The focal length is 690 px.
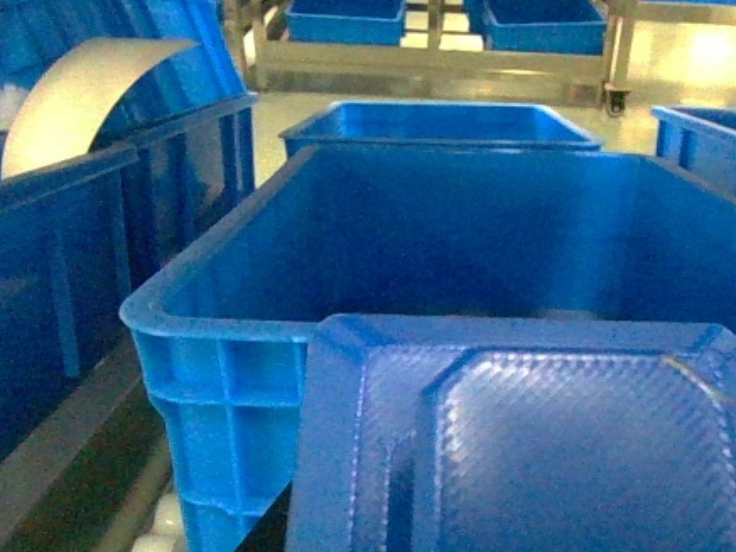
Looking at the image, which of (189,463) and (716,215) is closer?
(189,463)

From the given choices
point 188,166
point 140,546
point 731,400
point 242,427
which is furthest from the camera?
point 188,166

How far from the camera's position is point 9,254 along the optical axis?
447 mm

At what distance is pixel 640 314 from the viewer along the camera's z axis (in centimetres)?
56.9

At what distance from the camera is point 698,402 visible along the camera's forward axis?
6.1 centimetres

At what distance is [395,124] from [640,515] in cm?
99.9

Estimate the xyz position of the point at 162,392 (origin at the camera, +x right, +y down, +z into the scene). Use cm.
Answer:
(-6.9, 4.0, 23.8)

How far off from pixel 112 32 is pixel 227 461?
554 millimetres

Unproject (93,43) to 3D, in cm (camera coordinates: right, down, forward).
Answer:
(-23.1, -19.8, 62.2)

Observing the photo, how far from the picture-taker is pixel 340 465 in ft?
0.206

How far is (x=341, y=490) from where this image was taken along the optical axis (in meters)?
0.062

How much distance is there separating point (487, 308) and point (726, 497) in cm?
60.3

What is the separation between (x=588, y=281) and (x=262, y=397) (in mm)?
461

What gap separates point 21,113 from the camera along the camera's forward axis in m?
0.601

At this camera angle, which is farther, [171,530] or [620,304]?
[620,304]

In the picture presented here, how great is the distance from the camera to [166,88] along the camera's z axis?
2.432 feet

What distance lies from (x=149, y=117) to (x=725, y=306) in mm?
551

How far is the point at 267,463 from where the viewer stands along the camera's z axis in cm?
25.1

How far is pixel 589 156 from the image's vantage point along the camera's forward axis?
0.594m

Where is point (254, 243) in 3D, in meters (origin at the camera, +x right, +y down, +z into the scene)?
(-0.061, -0.017, 0.382)

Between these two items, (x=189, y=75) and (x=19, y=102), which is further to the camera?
(x=189, y=75)

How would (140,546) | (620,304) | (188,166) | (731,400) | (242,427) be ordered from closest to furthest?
(731,400) → (242,427) → (140,546) → (620,304) → (188,166)
